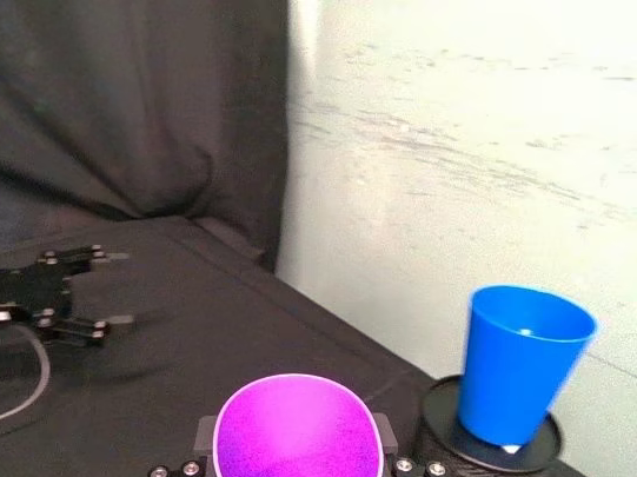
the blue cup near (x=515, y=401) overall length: 9.2 centimeters
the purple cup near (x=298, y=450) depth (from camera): 16.9 centimeters
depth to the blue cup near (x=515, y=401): 25.1 centimeters
